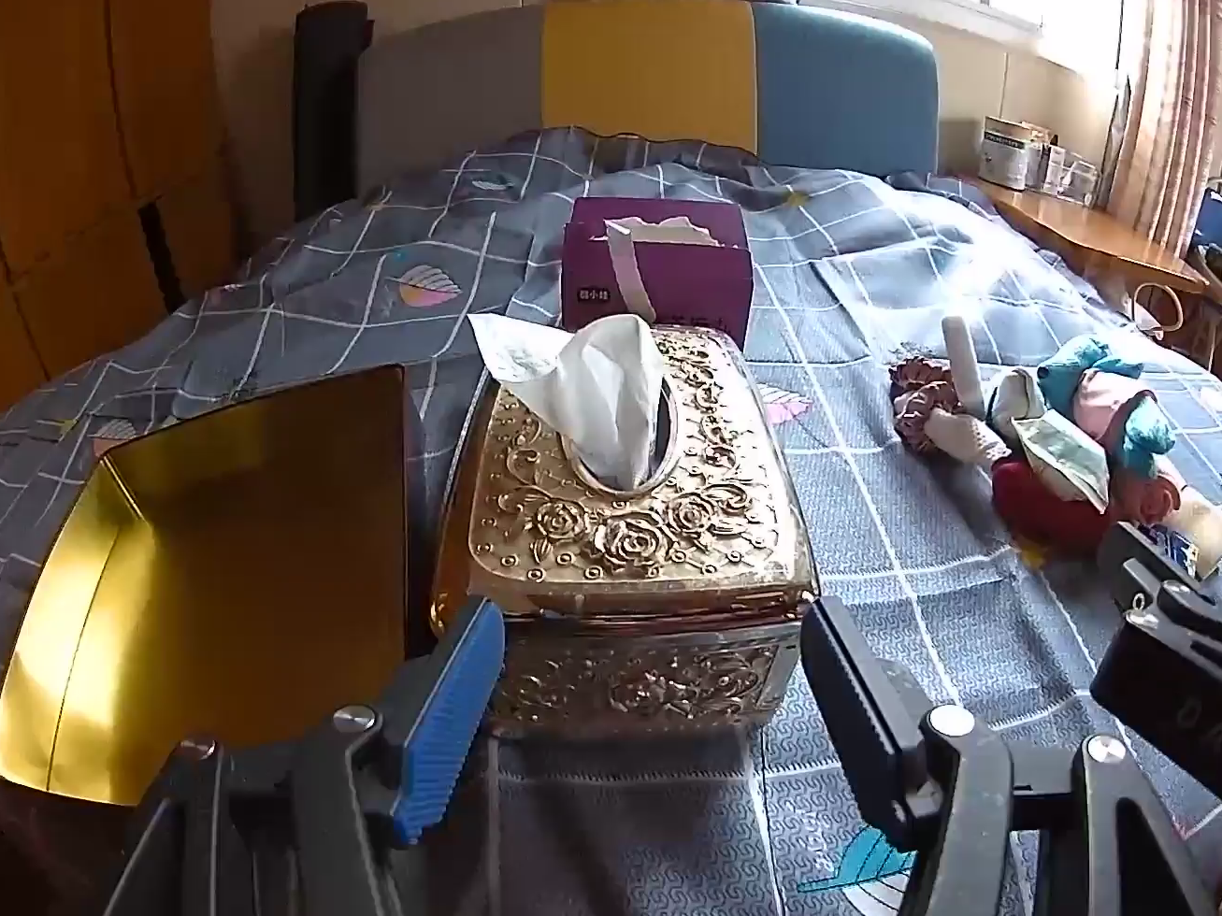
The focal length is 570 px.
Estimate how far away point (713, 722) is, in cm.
19.6
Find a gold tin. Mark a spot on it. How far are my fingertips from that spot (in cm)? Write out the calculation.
Where the fingertips would meet: at (649, 599), depth ≈ 13.1 cm
Gold tin: at (654, 606), depth ≈ 15.5 cm
Ahead = object depth - fingertip depth = 15.5 - 13.1 = 2.4 cm
Right of the fingertips ≈ 0.1 cm
Down from the fingertips ≈ 0.9 cm
Distance = √(ahead² + right² + down²) = √(2.4² + 0.1² + 0.9²) = 2.6 cm
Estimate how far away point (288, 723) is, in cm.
21.1
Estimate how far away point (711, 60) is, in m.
0.845
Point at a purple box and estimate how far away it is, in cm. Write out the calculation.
Pixel: (697, 285)
Opposite edges: (562, 258), (752, 276)
Apparent size = √((752 - 562)² + (276 - 258)²) = 191 px
Physical size ≈ 10.1 cm
Distance from the camera = focal length · physical size / apparent size = 570 · 10.1 / 191 = 30.1 cm
